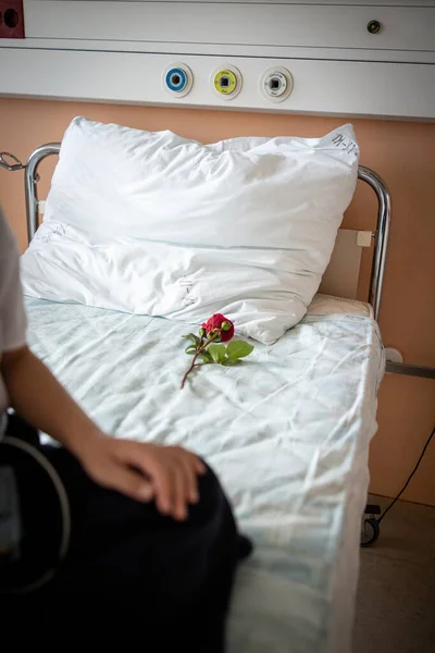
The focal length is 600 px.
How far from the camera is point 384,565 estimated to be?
1.59 m

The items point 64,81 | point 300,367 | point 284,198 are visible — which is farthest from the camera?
point 64,81

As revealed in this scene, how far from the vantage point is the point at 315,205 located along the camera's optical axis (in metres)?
1.42

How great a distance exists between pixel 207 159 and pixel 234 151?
0.07 m

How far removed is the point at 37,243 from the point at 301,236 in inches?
27.7

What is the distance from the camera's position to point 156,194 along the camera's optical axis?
4.83 feet

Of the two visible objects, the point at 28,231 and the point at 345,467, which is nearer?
the point at 345,467

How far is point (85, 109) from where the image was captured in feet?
6.06

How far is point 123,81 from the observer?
1.72 m

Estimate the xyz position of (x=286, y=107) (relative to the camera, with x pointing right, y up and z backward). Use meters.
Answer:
(0.19, 0.59, -1.62)

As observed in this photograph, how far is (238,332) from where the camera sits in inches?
52.9

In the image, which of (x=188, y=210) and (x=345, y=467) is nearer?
(x=345, y=467)

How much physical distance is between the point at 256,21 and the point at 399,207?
0.63 meters

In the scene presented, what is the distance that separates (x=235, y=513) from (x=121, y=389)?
0.41 m

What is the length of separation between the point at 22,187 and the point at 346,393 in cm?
141

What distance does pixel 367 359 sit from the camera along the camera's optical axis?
4.01 ft

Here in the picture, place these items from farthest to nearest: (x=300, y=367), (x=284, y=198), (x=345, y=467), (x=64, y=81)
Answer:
(x=64, y=81) > (x=284, y=198) > (x=300, y=367) > (x=345, y=467)

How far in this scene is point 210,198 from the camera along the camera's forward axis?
4.67 ft

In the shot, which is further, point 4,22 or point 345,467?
point 4,22

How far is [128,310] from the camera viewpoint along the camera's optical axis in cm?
147

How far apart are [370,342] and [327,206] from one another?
1.16ft

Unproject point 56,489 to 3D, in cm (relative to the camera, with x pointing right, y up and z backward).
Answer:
(-15, -15, -56)

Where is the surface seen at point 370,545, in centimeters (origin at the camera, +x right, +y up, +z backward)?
(42, -61, -166)
